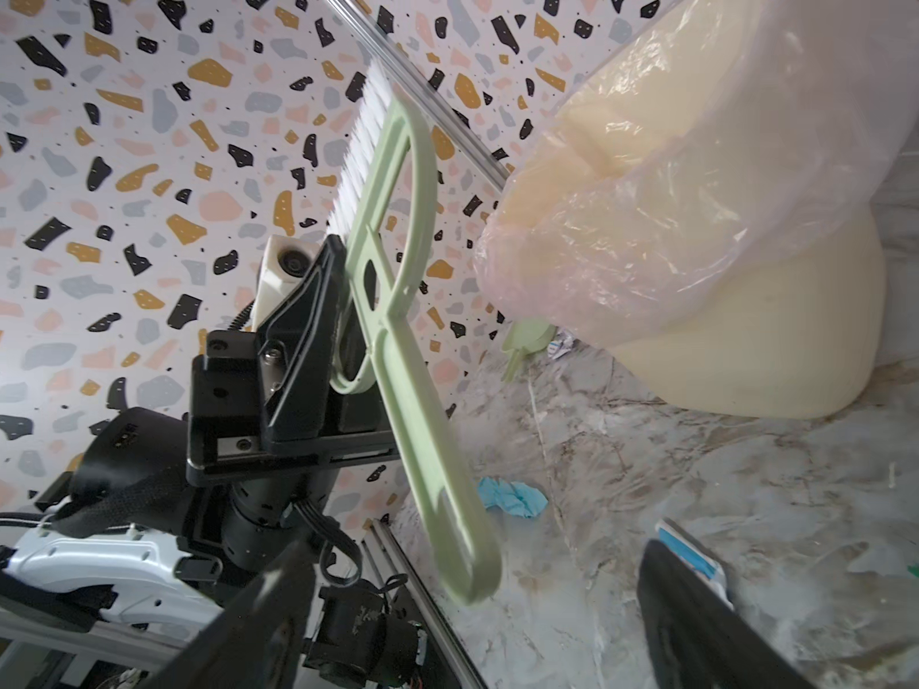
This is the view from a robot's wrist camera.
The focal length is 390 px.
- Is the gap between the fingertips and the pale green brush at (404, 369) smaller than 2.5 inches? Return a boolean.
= True
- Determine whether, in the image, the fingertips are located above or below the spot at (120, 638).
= Above
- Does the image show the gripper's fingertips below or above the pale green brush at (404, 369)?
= Below
